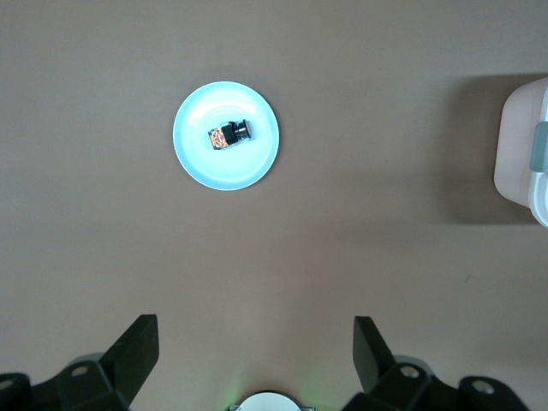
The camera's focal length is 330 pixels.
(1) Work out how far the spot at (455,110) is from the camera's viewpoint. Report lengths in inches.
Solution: 22.1
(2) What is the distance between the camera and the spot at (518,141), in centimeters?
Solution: 49.3
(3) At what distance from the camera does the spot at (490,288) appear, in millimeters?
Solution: 631
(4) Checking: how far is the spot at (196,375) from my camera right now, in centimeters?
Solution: 70.9
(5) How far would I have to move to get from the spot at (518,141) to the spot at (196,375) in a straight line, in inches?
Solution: 29.0
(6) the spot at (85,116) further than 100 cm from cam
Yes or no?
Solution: no
